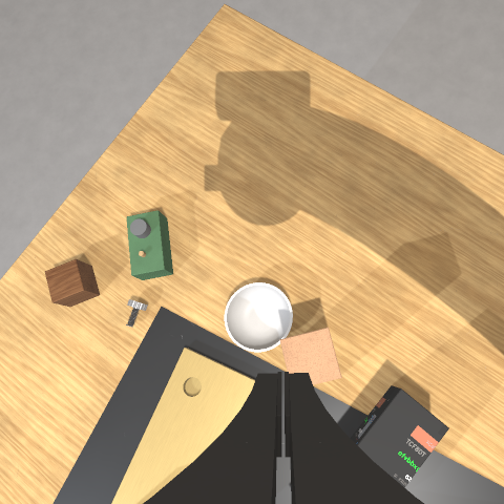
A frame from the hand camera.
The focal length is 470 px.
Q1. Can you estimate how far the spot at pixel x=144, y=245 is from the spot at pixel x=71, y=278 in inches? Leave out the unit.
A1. 3.8

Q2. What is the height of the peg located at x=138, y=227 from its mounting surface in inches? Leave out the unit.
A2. 0.6

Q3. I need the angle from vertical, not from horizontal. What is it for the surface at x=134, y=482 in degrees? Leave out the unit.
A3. 90

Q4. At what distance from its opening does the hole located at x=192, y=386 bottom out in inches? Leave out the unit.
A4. 0.3

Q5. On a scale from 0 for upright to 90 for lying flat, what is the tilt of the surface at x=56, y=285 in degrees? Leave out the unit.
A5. 90

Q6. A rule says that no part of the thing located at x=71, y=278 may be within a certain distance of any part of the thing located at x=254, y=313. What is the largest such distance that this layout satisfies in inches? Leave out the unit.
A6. 6.9

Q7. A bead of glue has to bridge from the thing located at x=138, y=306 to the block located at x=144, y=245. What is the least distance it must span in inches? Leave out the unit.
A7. 1.1

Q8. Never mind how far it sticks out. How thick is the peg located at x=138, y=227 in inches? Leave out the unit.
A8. 0.8

